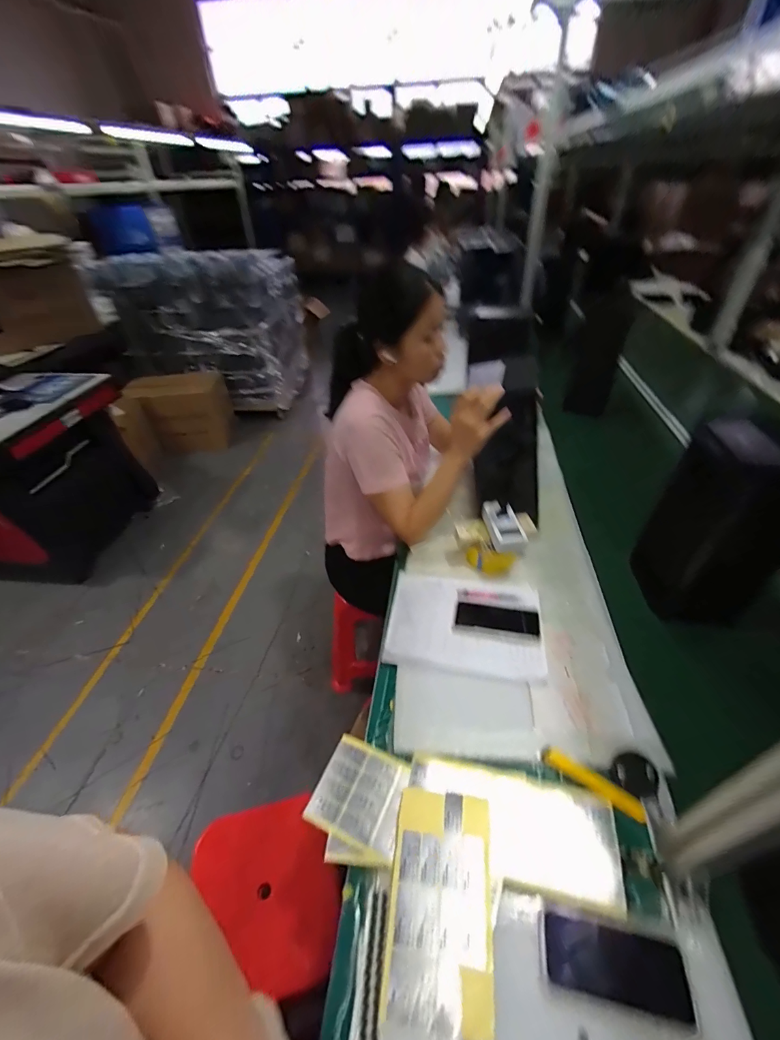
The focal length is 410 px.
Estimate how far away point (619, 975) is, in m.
0.442
